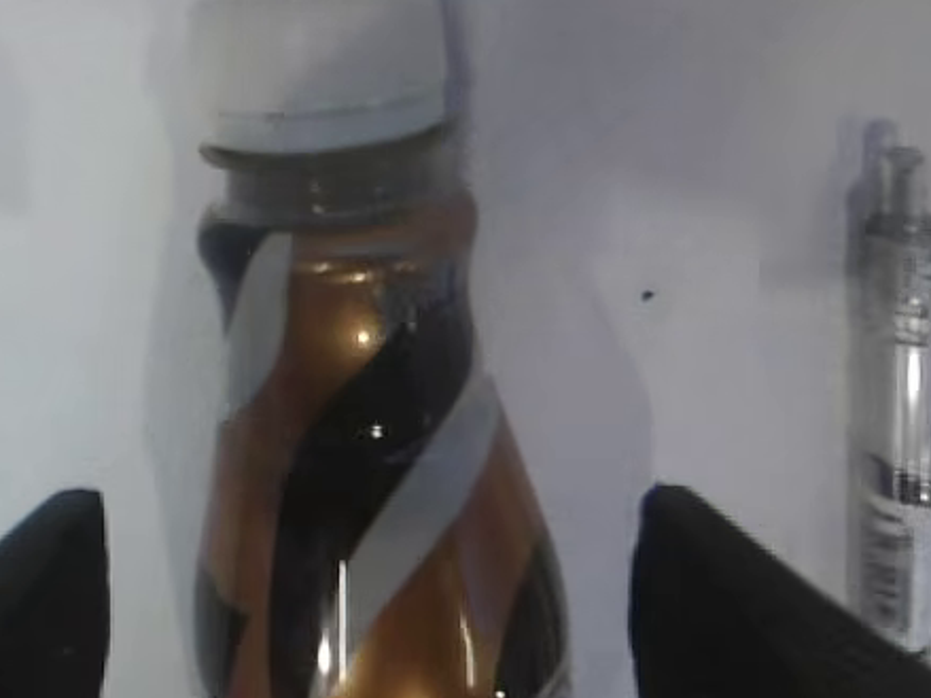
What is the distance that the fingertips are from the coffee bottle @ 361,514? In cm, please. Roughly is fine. 1
